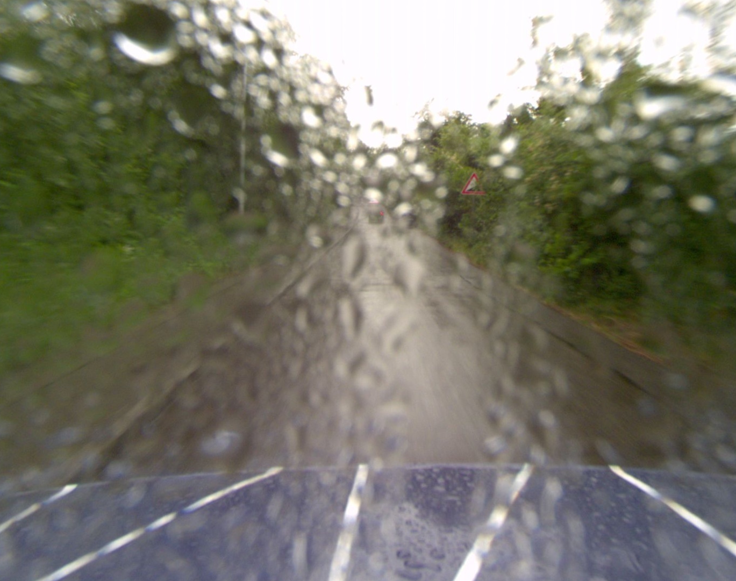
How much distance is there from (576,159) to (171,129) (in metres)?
9.68

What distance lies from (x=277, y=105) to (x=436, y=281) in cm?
923

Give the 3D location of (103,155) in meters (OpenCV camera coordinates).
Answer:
(-4.81, -2.47, 8.57)

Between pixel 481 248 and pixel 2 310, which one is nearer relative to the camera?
pixel 2 310

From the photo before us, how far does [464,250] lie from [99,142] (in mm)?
12028

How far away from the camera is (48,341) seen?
15.5ft

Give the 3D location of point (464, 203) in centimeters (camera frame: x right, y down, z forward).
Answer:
(324, -300, 1635)

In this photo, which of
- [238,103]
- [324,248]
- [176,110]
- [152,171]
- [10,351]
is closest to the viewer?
[10,351]

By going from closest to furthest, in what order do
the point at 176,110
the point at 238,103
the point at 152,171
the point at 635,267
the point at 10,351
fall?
the point at 10,351 < the point at 635,267 < the point at 152,171 < the point at 176,110 < the point at 238,103

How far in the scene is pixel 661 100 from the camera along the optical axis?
5.44m

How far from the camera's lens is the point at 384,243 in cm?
2381

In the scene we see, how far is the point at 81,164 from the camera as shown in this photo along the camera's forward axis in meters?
7.44

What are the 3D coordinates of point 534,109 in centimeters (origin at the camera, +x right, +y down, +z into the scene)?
(450, -492, 1278)

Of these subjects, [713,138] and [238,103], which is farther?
[238,103]

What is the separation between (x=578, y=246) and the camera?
7733 mm

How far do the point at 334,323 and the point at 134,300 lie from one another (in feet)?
9.39

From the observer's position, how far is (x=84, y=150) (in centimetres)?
771

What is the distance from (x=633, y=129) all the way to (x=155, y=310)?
6654mm

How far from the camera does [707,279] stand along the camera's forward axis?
5.04 meters

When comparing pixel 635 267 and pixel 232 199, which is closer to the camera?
pixel 635 267

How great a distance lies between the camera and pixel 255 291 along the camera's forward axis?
9.71 metres

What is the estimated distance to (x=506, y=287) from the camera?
35.0 ft

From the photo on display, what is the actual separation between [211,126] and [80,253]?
6.67 meters
